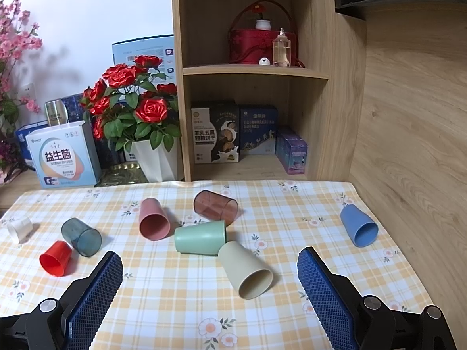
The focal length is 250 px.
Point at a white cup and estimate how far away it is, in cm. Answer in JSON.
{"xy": [18, 228], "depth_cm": 52.9}
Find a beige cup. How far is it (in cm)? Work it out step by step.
Pixel: (241, 264)
Edges: (230, 282), (256, 257)
Size in pixels = √((256 − 230)² + (282 − 257)²) = 36 px
True size ≈ 6.3 cm
Distance = focal length × true size ÷ size in pixels = 250 × 6.3 ÷ 36 = 43.8 cm
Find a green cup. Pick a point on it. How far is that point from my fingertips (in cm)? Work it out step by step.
Where the fingertips would meet: at (209, 258), depth ≈ 12.9 cm
Green cup: at (199, 239), depth ≈ 48.7 cm
Ahead = object depth − fingertip depth = 48.7 − 12.9 = 35.8 cm
Right of the fingertips ≈ -1.7 cm
Down from the fingertips ≈ 6.1 cm
Total distance = √(ahead² + right² + down²) = √(35.8² + (-1.7)² + 6.1²) = 36.4 cm
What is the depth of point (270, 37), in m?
0.691
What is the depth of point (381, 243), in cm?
50.0
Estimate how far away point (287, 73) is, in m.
0.585
